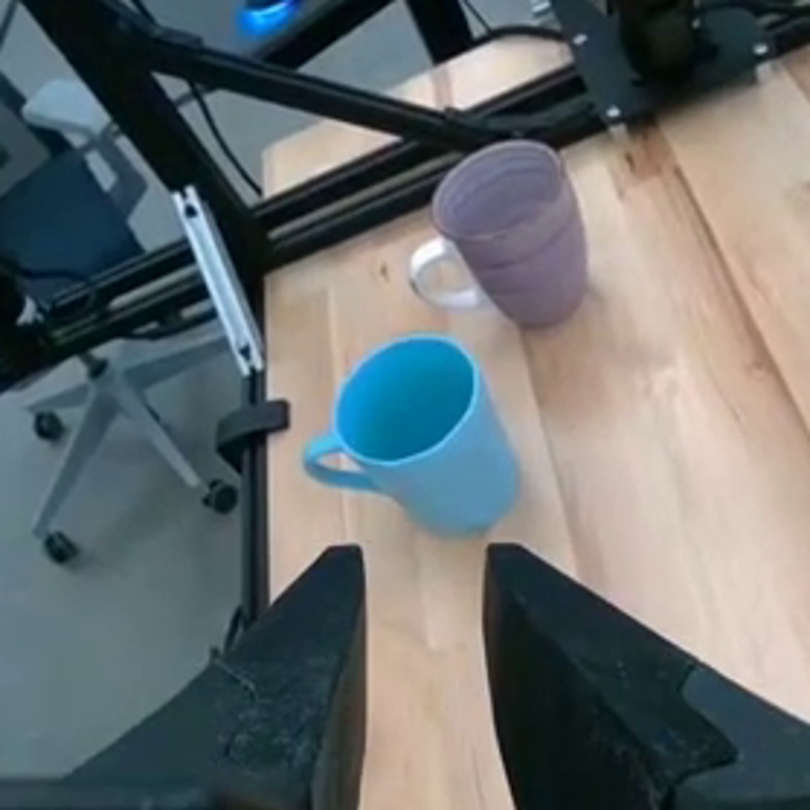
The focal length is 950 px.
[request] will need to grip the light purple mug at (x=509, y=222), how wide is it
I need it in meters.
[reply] 0.099 metres.
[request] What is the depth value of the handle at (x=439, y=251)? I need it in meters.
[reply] 0.590 metres.
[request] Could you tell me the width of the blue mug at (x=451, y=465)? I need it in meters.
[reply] 0.112 metres.
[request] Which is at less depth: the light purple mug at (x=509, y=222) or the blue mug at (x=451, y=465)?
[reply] The blue mug.
